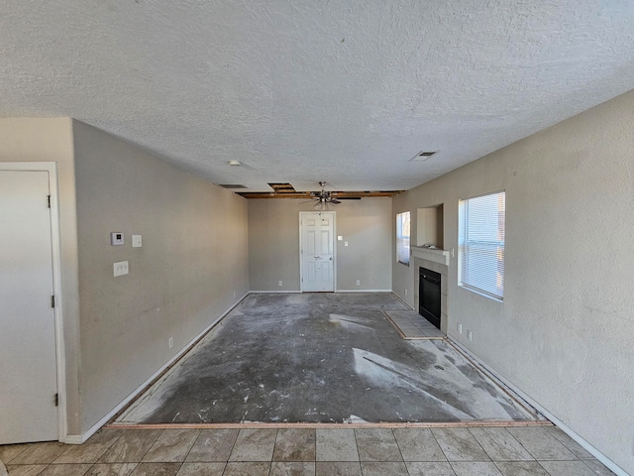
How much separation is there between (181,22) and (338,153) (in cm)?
186

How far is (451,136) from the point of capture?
2.22 m

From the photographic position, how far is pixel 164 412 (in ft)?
7.27

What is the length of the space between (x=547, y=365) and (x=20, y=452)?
4.09m

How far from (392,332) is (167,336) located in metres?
3.12

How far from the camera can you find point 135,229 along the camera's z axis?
97.1 inches

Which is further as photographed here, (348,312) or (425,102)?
(348,312)

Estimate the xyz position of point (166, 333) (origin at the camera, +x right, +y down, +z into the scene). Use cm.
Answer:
(-177, 113, 296)

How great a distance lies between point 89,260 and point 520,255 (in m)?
3.74

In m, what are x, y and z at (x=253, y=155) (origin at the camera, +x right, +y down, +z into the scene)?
(-0.70, -0.90, 2.74)

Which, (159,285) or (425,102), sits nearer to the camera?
(425,102)

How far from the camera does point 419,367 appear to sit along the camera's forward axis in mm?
2914

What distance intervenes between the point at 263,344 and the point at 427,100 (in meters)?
3.41

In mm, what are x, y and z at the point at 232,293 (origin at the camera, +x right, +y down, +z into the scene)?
(-1786, 1159, 5305)

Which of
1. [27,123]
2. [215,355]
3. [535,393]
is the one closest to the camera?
[27,123]

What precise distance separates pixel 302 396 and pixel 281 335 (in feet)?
4.90

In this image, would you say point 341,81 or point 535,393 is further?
point 535,393

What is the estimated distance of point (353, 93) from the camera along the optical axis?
151 centimetres

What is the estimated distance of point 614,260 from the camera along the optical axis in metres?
1.63

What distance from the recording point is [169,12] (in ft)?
3.11

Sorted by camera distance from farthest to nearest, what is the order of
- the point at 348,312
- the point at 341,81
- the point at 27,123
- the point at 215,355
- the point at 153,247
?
1. the point at 348,312
2. the point at 215,355
3. the point at 153,247
4. the point at 27,123
5. the point at 341,81

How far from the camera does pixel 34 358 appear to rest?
6.16 feet

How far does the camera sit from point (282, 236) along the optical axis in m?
6.61
